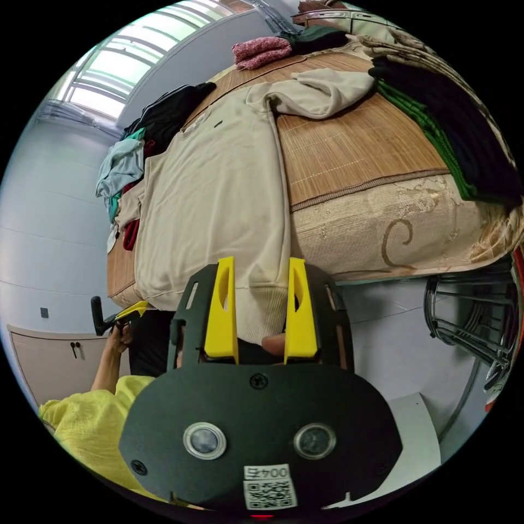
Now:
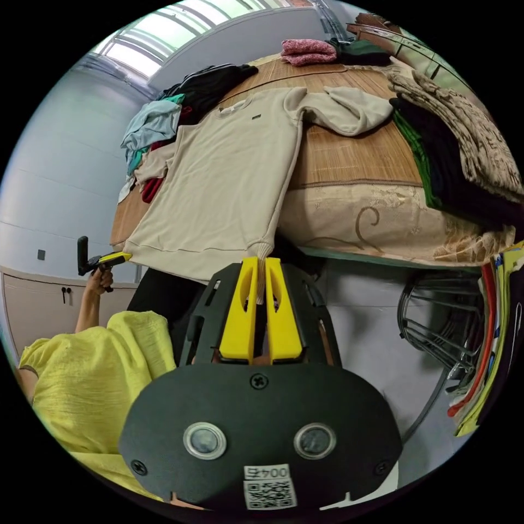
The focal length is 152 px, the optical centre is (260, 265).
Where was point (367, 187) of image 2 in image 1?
[388, 189]
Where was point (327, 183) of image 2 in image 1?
[329, 195]
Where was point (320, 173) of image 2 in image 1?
[314, 181]
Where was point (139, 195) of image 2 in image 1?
[122, 241]
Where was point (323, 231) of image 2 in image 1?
[339, 266]
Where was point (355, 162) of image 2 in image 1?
[358, 155]
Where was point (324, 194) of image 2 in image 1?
[329, 214]
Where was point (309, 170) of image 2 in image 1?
[296, 180]
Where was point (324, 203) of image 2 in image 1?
[332, 229]
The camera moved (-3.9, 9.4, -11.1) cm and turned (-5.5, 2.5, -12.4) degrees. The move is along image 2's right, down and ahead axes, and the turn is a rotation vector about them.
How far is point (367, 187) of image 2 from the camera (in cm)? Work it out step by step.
Same point in image 1: (388, 189)
Lens distortion: too large to triangulate
Depth by eye ≈ 27.2 cm
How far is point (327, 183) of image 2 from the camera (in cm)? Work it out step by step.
Same point in image 1: (329, 195)
Lens distortion: too large to triangulate
Depth by eye ≈ 31.6 cm
